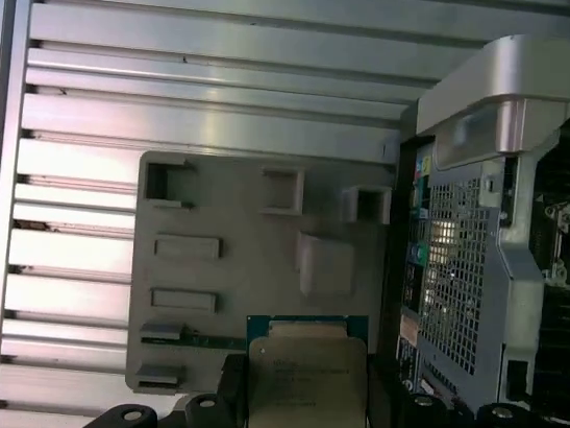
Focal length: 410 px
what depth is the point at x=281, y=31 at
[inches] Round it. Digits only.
14
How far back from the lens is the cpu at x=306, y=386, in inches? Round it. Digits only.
6
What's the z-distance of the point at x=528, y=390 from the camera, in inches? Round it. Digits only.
8
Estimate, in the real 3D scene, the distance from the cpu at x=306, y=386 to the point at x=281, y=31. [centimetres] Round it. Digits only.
31
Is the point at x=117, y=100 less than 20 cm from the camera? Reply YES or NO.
NO
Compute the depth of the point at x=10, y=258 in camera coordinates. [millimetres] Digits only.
355
